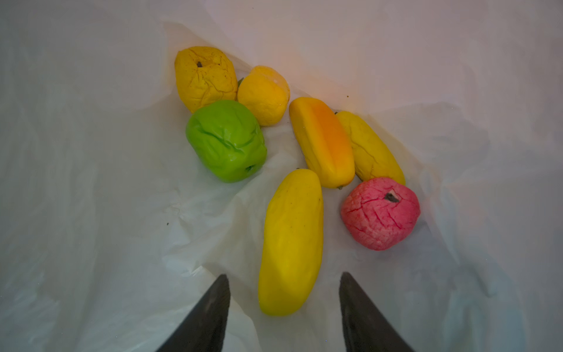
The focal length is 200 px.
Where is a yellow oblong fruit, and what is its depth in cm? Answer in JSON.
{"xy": [291, 243], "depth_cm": 15.5}
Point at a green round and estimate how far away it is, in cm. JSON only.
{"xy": [226, 141], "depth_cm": 17.9}
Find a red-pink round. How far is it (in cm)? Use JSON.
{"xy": [380, 213], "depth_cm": 18.5}
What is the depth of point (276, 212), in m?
0.172
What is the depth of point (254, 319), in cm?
17.0
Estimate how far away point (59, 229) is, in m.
0.169
